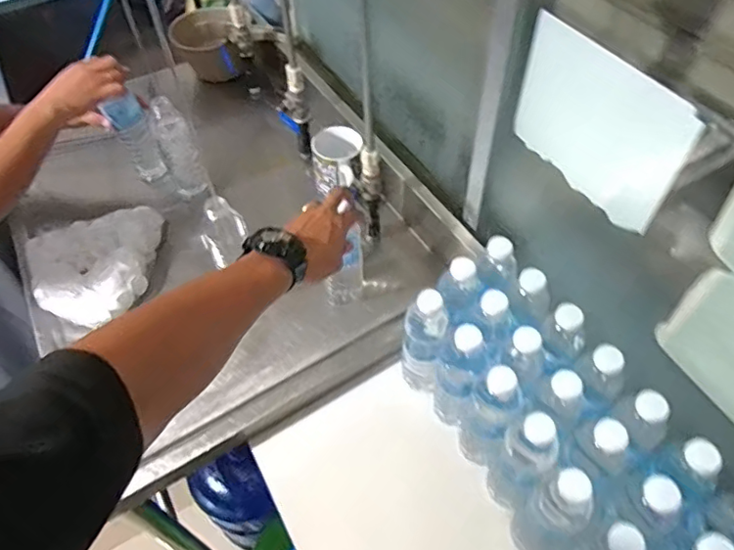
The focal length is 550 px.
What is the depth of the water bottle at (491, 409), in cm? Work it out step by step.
Edge pixels: (514, 372), (465, 456)
Physical size ≈ 12.2 cm
Apparent size = √((514 - 465)² + (456 - 372)²) = 97 px
Depth = focal length × physical size / apparent size = 550 × 12.2 / 97 = 69.2 cm
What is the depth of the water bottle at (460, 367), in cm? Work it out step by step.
Edge pixels: (478, 328), (437, 414)
Physical size ≈ 12.7 cm
Apparent size = √((478 - 437)² + (414 - 328)²) = 95 px
Depth = focal length × physical size / apparent size = 550 × 12.7 / 95 = 73.5 cm
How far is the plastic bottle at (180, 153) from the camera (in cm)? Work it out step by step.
Edge pixels: (160, 95), (196, 196)
Physical size ≈ 18.9 cm
Apparent size = √((196 - 160)² + (196 - 95)²) = 107 px
Depth = focal length × physical size / apparent size = 550 × 18.9 / 107 = 97.1 cm
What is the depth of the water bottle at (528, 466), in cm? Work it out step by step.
Edge pixels: (555, 422), (490, 491)
Physical size ≈ 11.2 cm
Apparent size = √((555 - 490)² + (491 - 422)²) = 95 px
Depth = focal length × physical size / apparent size = 550 × 11.2 / 95 = 64.8 cm
